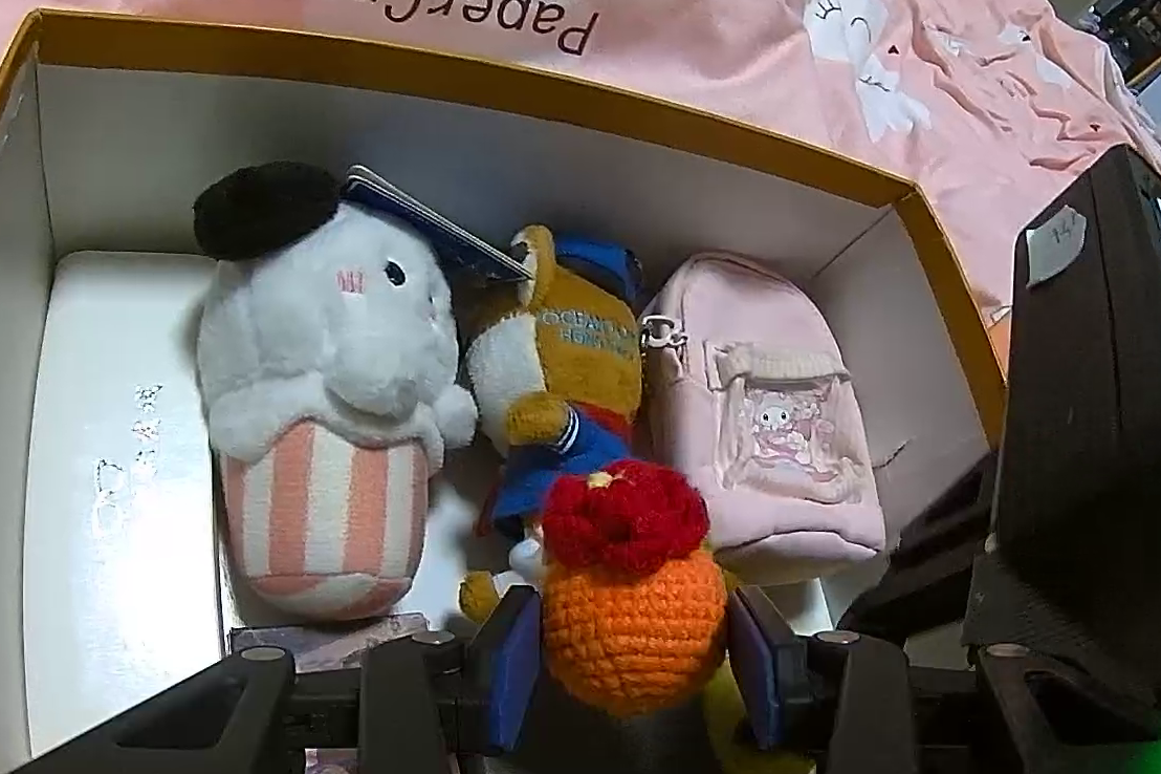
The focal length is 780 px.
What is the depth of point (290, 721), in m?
0.083
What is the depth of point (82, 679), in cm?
14.1
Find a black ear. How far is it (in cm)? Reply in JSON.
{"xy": [259, 209], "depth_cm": 16.5}
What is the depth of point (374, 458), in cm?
18.0
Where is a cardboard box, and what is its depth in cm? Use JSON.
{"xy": [55, 578], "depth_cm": 14.8}
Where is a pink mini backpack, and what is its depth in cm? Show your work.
Position in the image: (753, 412)
Opposite edges: (711, 252), (793, 580)
Size in pixels = √((793 − 711)² + (580 − 252)²) = 338 px
Physical size ≈ 12.0 cm
Depth = focal length × physical size ÷ size in pixels = 780 × 12.0 ÷ 338 = 27.7 cm
